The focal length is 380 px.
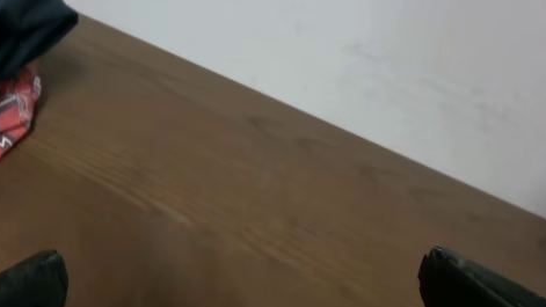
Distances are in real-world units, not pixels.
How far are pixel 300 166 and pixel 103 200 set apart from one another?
28.6cm

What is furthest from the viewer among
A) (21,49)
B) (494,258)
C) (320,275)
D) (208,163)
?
(494,258)

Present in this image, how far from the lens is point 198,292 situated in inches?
13.69

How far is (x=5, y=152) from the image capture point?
36.6 centimetres

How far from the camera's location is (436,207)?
2.046 feet

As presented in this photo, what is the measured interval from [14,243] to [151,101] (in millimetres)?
280

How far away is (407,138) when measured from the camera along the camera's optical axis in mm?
700

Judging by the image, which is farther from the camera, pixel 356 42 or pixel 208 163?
pixel 356 42

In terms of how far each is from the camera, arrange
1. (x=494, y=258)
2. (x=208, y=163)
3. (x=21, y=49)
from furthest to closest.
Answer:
(x=494, y=258) > (x=208, y=163) > (x=21, y=49)

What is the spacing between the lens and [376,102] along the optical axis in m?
0.669

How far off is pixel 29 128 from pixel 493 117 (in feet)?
2.275

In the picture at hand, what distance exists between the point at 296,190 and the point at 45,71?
0.383 metres

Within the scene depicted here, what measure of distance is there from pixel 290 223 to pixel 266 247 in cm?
5.6

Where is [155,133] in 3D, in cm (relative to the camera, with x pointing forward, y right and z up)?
(48.9, -15.6, 2.6)

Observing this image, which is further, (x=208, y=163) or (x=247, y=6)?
(x=247, y=6)

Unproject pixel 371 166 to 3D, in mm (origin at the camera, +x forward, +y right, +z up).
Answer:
(642, 162, -20)

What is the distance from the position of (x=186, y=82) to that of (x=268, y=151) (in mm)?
187

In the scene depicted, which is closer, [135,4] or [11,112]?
[11,112]

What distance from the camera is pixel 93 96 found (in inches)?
19.42

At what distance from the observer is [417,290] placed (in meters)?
0.466

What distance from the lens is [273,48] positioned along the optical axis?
64.2 centimetres

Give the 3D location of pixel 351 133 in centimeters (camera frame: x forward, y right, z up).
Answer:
(70.7, 14.4, 3.7)

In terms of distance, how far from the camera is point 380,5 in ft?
1.902
